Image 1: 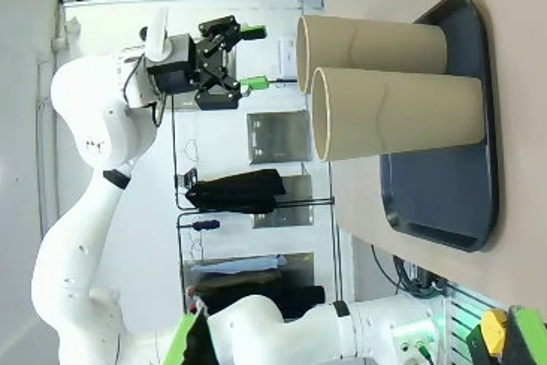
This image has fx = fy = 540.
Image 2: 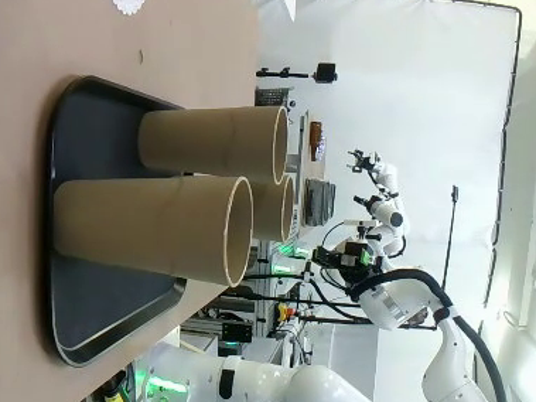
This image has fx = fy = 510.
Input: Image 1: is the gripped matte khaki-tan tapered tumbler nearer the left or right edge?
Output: right
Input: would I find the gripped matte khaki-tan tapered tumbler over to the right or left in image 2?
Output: left
